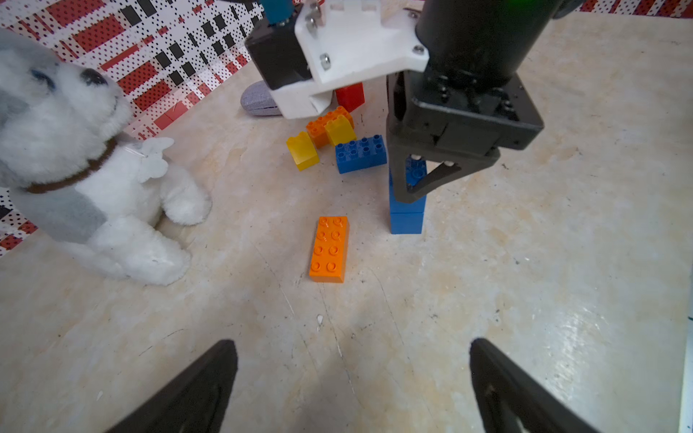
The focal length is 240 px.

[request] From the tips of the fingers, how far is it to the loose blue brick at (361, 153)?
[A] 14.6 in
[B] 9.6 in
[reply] [B] 9.6 in
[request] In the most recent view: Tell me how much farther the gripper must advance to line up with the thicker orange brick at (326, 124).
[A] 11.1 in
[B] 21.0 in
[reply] [A] 11.1 in
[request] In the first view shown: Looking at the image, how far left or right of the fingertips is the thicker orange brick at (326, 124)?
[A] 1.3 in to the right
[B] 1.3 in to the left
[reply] [B] 1.3 in to the left
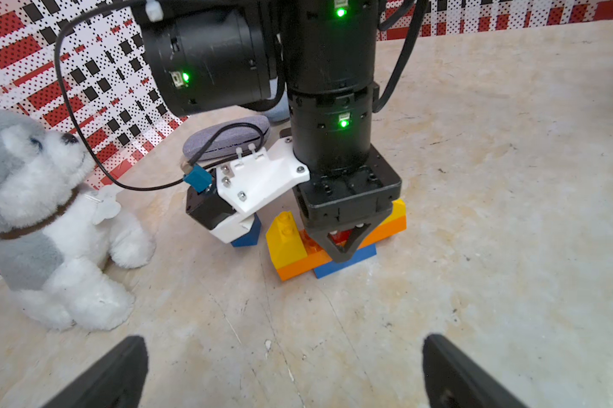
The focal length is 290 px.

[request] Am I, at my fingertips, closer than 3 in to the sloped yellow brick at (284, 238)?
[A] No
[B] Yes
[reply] [A] No
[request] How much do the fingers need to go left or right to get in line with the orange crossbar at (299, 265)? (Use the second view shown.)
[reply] 0.7 in to the right
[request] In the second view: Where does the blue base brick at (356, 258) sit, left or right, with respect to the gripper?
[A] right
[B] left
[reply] [A] right
